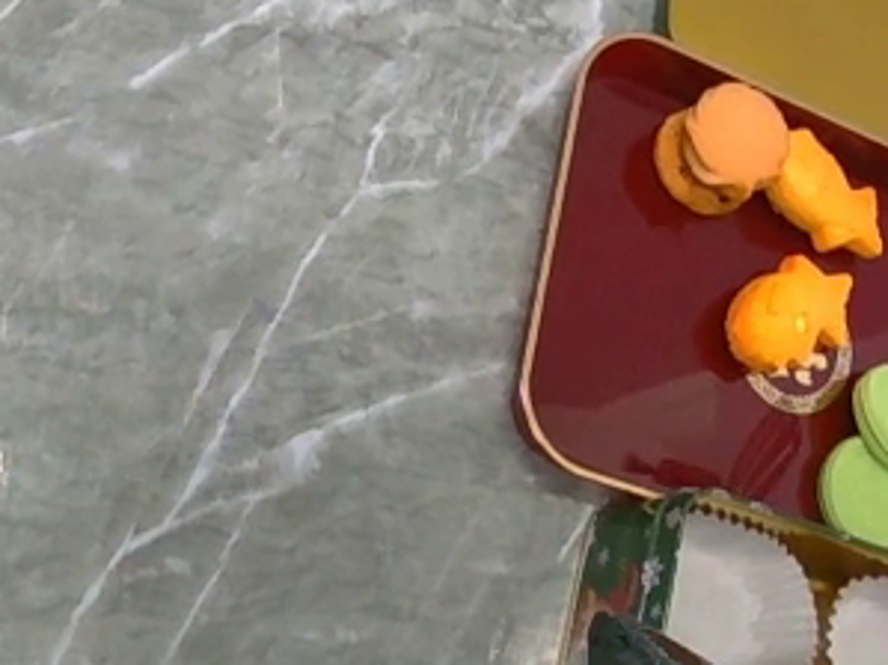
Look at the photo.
When a scanner sweeps this picture from top to bottom, does it reach the orange fish-shaped cookie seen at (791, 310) later than the green round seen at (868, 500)?
no
Which side border of the image, right or left, has less space between it and the green round?
right
